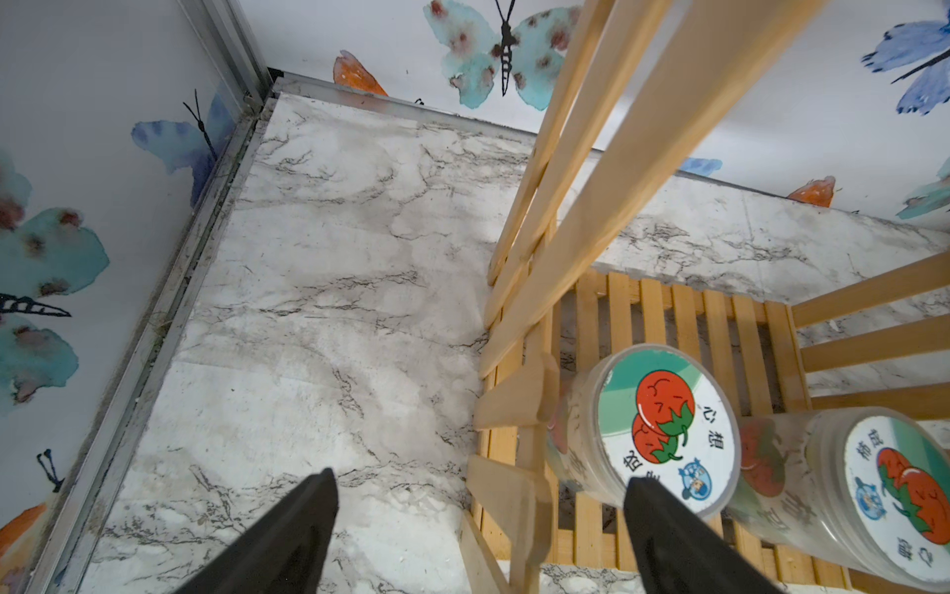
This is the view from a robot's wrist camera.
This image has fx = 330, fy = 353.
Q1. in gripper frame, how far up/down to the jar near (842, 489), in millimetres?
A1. 73 down

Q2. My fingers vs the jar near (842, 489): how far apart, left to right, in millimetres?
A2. 191 to the right

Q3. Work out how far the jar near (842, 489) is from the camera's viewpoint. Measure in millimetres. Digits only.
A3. 174

